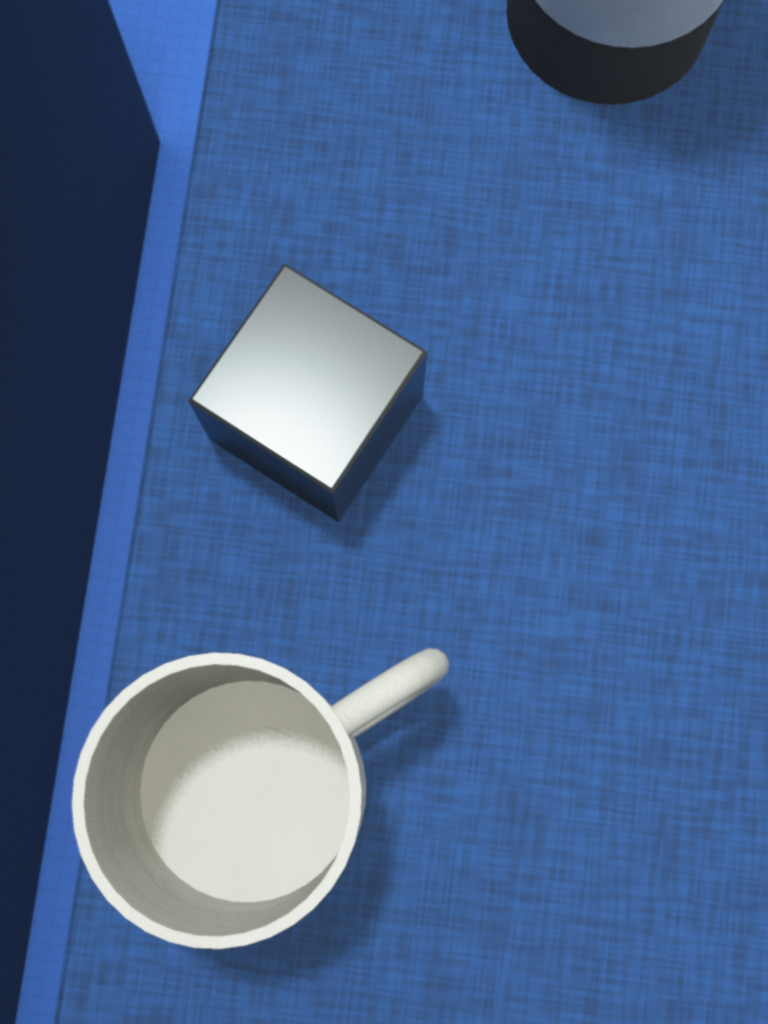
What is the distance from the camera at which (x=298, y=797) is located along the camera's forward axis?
43.4 cm

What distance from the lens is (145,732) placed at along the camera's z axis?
41.6 cm

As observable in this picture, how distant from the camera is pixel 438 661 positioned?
383 millimetres

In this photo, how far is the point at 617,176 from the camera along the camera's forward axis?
0.478 meters

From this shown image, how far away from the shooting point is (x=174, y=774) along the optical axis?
436 millimetres

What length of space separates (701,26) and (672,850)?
278 millimetres

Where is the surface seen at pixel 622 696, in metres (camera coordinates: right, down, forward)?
(0.080, 0.062, 0.444)

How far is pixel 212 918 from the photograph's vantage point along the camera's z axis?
383 millimetres

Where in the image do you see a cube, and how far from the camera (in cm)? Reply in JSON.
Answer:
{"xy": [311, 392], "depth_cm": 40.8}

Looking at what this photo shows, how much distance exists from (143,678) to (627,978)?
19.2 centimetres

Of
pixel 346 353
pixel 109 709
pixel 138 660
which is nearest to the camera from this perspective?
pixel 109 709

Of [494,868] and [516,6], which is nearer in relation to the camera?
[494,868]

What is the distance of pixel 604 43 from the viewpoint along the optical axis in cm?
44.4

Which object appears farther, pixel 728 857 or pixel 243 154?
pixel 243 154

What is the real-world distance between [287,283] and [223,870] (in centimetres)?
19.1

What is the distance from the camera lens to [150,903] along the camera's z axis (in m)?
0.367

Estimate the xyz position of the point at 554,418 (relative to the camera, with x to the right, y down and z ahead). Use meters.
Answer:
(0.060, -0.033, 0.462)

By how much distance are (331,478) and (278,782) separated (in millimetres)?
106
